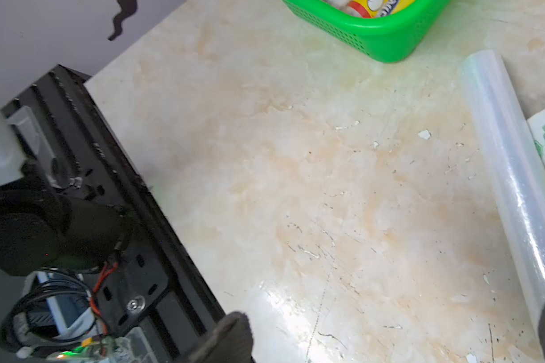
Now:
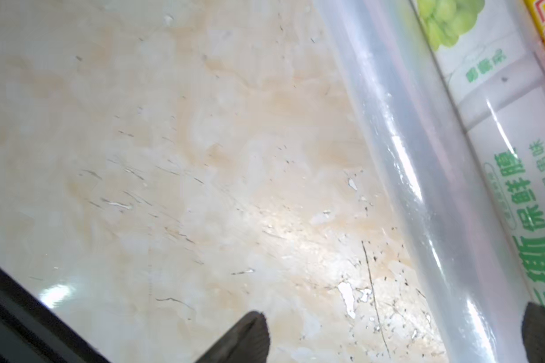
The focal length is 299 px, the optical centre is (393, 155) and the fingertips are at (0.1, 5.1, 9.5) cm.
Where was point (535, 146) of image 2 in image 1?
out of view
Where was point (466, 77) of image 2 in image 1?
out of view
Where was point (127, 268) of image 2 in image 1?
[303, 302]
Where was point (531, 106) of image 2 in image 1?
out of view
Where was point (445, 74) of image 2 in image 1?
out of view
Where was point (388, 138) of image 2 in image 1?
[530, 247]
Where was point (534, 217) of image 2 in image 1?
out of view
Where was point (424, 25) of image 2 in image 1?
out of view
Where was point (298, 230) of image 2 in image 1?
[441, 303]
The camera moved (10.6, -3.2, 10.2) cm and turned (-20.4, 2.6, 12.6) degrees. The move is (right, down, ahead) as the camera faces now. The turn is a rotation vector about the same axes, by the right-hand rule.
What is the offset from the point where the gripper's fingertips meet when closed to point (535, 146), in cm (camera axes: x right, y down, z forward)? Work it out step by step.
Match in image 1: out of view, so can't triangulate
Depth ≈ 12.7 cm
Right of the camera = (x - centre x) · depth / focal length = (535 - 393) · 12.7 / 299 = 6.0 cm
Down from the camera = (y - centre y) · depth / focal length = (146 - 155) · 12.7 / 299 = -0.4 cm
Offset = (right, down, depth) - fingertips = (6.0, -0.4, 12.7) - (0.1, 5.1, 9.5) = (5.9, -5.5, 3.2) cm
Between the fingers? no
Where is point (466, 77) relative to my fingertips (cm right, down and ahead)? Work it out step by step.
Match in image 1: out of view, so can't triangulate
Depth ≈ 13.7 cm
Right of the camera ≈ 3.3 cm
Down from the camera ≈ -3.3 cm
Offset = (right, down, depth) - fingertips = (3.3, -3.3, 13.7) - (0.1, 5.1, 9.5) = (3.2, -8.4, 4.2) cm
Between the fingers? no
